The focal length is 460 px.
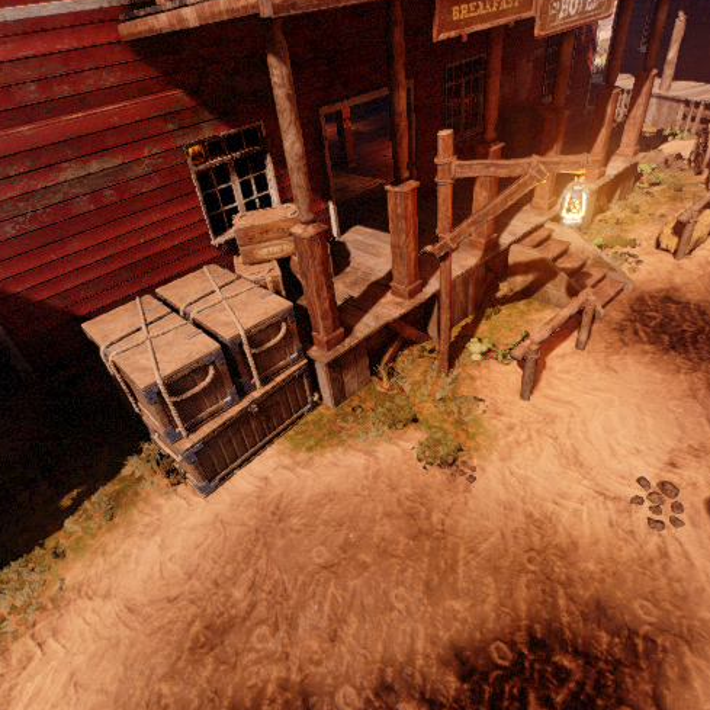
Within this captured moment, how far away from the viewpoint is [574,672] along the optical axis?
3901mm

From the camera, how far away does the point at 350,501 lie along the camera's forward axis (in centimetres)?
550

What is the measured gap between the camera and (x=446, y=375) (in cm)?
711

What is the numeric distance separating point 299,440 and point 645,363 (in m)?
5.12

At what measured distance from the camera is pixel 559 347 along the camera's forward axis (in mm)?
7401

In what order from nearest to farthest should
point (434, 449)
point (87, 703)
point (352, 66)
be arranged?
1. point (87, 703)
2. point (434, 449)
3. point (352, 66)

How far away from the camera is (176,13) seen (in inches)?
185

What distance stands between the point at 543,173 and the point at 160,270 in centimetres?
547

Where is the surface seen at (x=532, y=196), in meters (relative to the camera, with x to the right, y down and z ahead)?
(3.63, -3.24, 9.88)

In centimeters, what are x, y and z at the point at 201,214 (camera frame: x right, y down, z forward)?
(-243, -220, 729)

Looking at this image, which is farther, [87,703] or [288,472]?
[288,472]

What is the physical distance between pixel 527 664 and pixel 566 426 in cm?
301

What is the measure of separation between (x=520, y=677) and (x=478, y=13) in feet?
21.9

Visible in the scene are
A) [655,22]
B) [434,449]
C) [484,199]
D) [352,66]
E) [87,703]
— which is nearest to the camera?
[87,703]

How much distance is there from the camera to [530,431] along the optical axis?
6.09 m

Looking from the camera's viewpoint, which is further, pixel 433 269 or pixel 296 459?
pixel 433 269

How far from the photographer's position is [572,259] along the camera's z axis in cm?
867

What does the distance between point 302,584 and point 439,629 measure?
4.67 ft

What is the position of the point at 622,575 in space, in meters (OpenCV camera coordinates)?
(2.57, 2.14, 4.52)

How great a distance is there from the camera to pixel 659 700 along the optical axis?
371 centimetres

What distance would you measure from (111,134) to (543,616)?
7455 millimetres

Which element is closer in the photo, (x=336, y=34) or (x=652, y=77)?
(x=336, y=34)

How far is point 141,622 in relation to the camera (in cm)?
458
